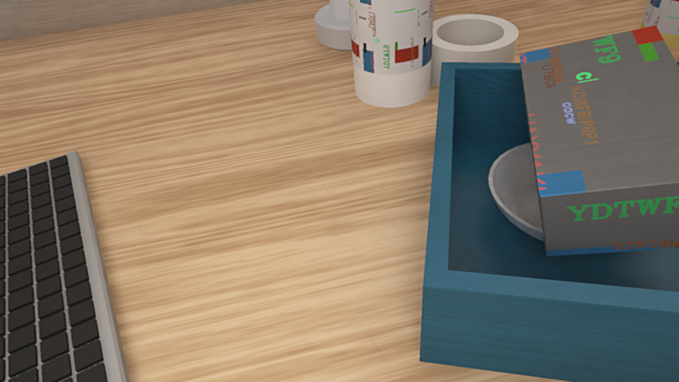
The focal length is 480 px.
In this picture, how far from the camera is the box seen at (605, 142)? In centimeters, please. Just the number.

28.8

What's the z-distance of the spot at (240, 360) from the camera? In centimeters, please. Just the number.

31.2

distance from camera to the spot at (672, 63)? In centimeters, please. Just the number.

31.6

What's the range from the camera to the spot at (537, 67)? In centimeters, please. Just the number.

36.3

